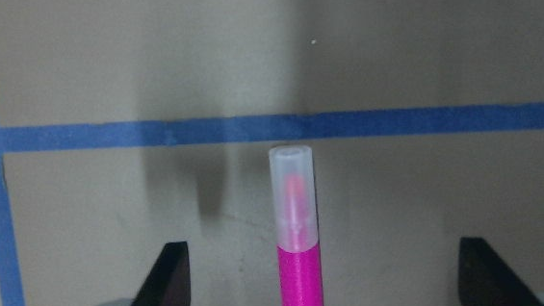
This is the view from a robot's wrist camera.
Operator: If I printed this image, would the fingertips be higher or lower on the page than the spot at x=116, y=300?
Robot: higher
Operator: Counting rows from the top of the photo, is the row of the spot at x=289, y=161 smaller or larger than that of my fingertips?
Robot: smaller
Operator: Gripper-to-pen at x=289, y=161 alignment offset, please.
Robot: left 11 mm and up 31 mm
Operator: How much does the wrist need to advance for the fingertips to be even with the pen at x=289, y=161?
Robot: 5 mm
